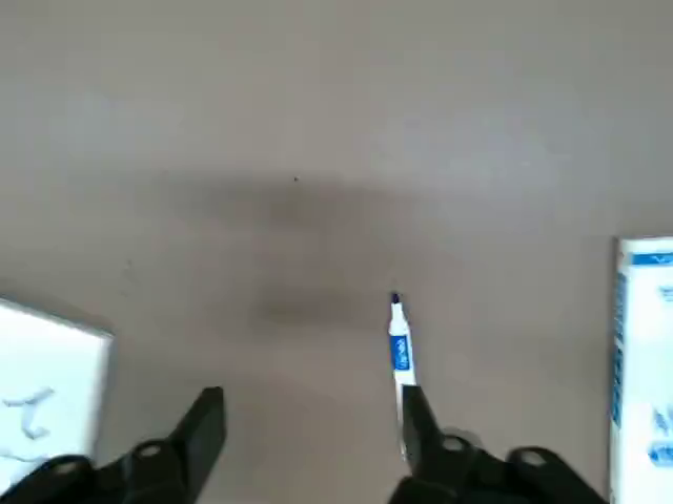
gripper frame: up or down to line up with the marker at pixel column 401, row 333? down
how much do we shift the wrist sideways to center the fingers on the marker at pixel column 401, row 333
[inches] right: 2.2 inches
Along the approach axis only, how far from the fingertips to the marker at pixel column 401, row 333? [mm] 149 millimeters
